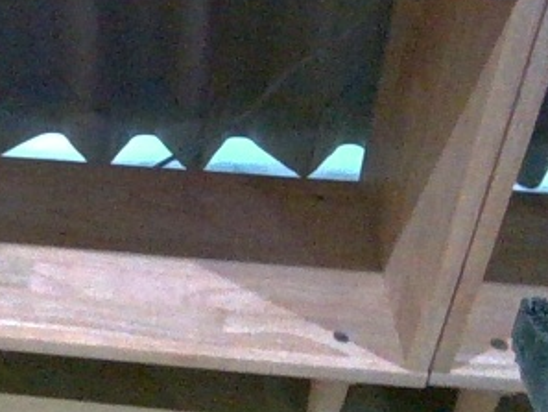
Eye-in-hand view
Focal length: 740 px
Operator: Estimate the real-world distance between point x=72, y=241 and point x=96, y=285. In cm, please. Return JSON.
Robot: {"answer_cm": 7.4}
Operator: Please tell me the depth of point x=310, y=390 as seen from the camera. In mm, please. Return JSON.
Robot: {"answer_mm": 729}
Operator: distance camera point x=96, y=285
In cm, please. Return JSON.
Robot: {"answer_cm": 67.6}
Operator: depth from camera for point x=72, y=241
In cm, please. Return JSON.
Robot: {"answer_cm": 72.7}
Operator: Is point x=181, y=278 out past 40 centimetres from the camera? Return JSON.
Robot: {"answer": true}
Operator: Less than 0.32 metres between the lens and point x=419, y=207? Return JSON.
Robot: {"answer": false}
